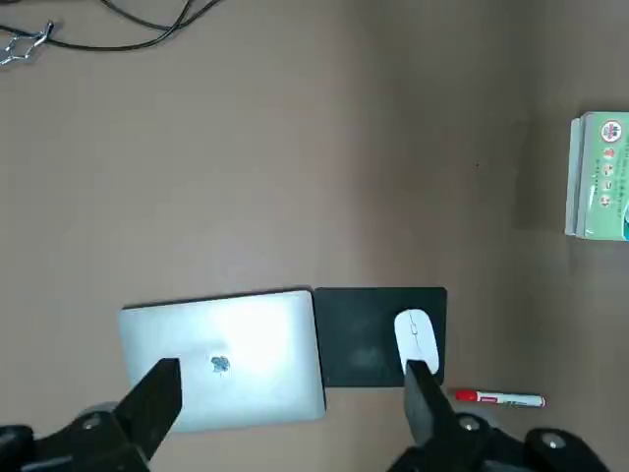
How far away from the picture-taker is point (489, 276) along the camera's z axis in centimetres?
58.7

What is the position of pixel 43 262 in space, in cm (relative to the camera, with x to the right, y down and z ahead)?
(-42.5, 3.2, 58.9)

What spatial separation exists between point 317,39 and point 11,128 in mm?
475

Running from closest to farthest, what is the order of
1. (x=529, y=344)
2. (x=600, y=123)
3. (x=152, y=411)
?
(x=152, y=411) → (x=600, y=123) → (x=529, y=344)

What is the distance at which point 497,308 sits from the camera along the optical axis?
1.945 ft

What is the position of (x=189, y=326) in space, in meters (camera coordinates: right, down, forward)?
(-0.198, 0.133, 0.593)

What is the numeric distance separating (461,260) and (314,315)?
24.1 centimetres

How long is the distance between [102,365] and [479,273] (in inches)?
24.17

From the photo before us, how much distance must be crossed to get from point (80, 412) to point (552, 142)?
0.856 metres

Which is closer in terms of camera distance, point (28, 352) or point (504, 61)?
point (504, 61)

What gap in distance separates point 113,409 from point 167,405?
25 mm

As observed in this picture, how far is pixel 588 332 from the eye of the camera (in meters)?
0.597

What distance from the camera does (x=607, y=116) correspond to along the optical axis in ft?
1.711

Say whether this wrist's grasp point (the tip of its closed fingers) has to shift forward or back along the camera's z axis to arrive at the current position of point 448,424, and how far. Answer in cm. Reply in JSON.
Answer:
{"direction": "back", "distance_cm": 5.9}

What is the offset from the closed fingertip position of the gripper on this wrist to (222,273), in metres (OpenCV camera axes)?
(-0.136, -0.001, 0.434)

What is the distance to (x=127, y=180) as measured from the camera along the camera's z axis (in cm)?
57.4

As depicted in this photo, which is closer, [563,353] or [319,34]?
[319,34]

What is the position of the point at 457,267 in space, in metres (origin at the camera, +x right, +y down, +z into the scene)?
(0.217, 0.041, 0.586)

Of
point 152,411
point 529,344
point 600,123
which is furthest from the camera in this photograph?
point 529,344

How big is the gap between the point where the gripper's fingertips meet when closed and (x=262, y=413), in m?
0.512

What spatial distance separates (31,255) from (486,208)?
705mm

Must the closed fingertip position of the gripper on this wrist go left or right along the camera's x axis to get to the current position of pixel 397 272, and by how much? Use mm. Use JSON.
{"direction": "right", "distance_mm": 133}

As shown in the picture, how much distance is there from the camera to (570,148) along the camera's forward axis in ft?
1.847

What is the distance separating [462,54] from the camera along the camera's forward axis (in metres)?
0.549

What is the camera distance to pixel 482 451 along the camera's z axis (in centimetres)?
8.6

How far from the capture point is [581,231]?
0.540m
